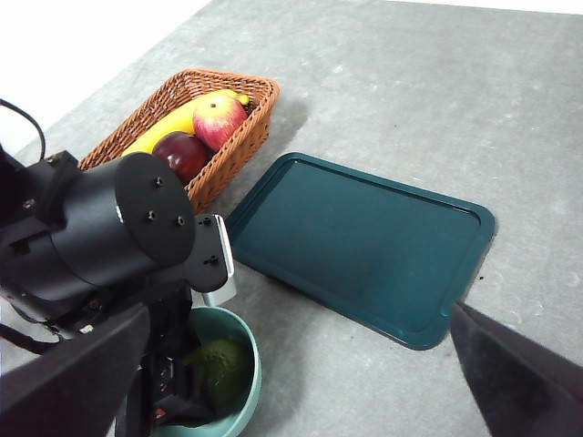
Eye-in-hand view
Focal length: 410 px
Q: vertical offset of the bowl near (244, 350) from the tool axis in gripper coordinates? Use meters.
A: Down: 0.155 metres
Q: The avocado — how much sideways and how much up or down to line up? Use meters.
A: Left: 0.061 metres, then down: 0.155 metres
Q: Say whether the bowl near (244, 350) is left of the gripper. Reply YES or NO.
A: YES
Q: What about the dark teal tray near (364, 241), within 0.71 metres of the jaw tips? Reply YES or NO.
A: YES
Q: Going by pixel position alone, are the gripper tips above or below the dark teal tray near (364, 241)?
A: Below
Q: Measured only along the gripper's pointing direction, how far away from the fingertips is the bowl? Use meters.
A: 0.174 metres
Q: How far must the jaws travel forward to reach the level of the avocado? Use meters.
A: 0.153 metres
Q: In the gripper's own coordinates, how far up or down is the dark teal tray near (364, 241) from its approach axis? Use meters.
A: Down: 0.104 metres
